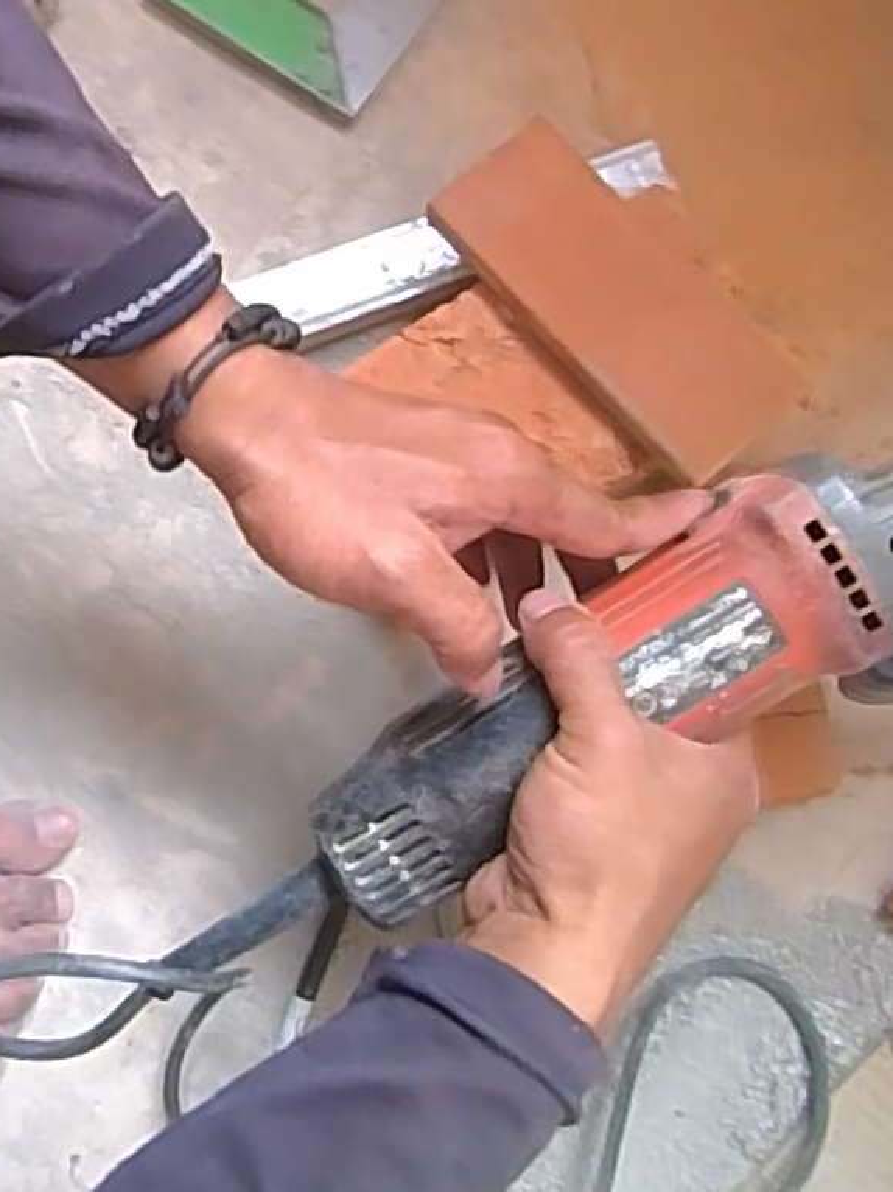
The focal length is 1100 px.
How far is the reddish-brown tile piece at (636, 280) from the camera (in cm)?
45.4
